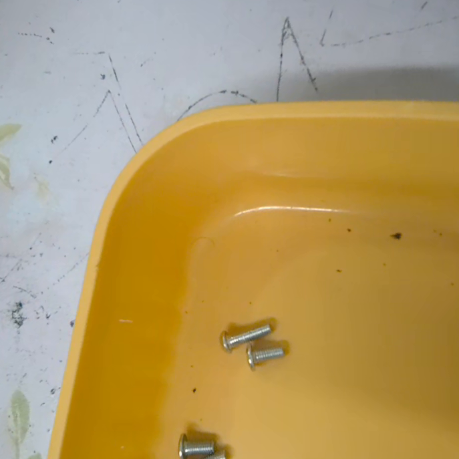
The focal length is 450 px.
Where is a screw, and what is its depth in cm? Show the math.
Position in the image: (260, 331)
Opposite edges: (222, 344), (268, 322)
Apparent span = √((268 - 222)² + (344 - 322)²) = 51 px
Real span ≈ 2.2 cm
Depth = focal length × real span / apparent span = 450 × 2.2 / 51 = 19.4 cm
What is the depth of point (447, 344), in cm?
17.6
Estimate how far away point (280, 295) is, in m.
0.203
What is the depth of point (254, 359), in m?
0.195
